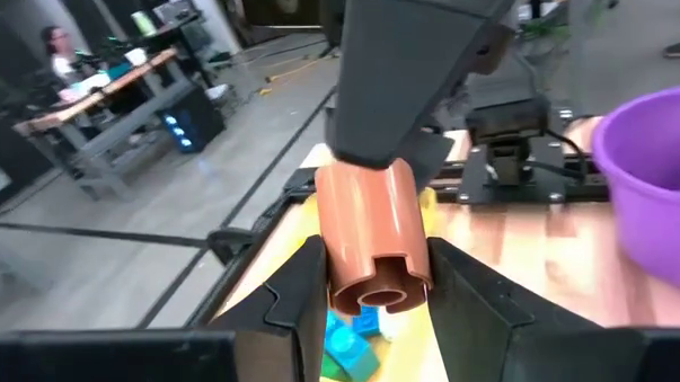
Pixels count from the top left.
- camera depth of the point at (71, 302): 7 ft
- estimated depth of the point at (262, 132): 11 ft
- measured depth of the point at (3, 98): 11 ft
- the point at (362, 287) vs the point at (152, 25) nearer: the point at (362, 287)
- the point at (142, 304) → the point at (152, 25) length: 10 ft
- the point at (142, 304) z distance from camera: 6 ft
